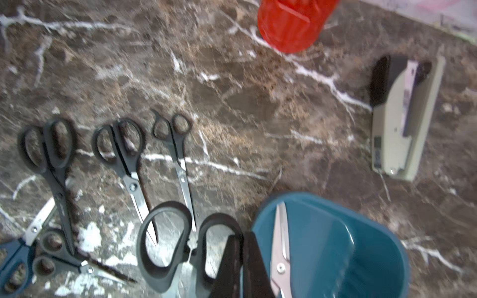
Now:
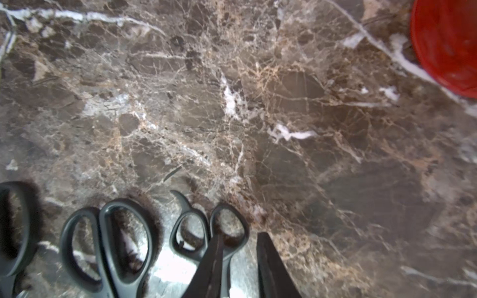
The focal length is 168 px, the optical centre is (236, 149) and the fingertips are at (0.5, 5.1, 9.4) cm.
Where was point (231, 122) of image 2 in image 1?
[178, 74]
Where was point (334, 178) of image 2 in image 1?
[230, 96]
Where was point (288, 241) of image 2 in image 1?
[211, 129]
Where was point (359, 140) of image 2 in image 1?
[240, 77]
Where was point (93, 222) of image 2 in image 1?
[109, 130]
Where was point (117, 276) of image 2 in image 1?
[125, 156]
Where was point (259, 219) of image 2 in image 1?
[196, 121]
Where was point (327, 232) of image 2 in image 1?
[229, 122]
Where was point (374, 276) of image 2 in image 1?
[252, 140]
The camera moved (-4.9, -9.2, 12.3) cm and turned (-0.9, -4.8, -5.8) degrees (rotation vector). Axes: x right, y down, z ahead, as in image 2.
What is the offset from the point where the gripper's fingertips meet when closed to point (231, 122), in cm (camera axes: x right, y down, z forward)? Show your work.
Match in image 1: (178, 74)
Lens distortion: small, but non-square pixels can throw off triangulation
Estimated depth ≈ 12.2 cm
Right of the camera ≈ -0.3 cm
Down from the camera ≈ -1.8 cm
From the fingertips = (right, down, depth) − fingertips = (-0.3, -1.8, 12.2) − (0.5, 5.1, 9.4) = (-0.8, -6.9, 2.8) cm
Would closing now pinch that exact spot? no
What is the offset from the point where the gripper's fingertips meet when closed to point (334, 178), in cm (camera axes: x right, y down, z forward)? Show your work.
Match in image 1: (230, 96)
Lens distortion: small, but non-square pixels can throw off triangulation
Estimated depth ≈ 11.6 cm
Right of the camera = (x − centre x) × depth / focal length = (334 − 236) × 11.6 / 168 = 6.8 cm
Down from the camera = (y − centre y) × depth / focal length = (178 − 149) × 11.6 / 168 = 2.0 cm
From the fingertips = (right, down, depth) − fingertips = (6.8, 2.0, 11.6) − (0.5, 5.1, 9.4) = (6.3, -3.1, 2.2) cm
Would closing now pinch that exact spot? no
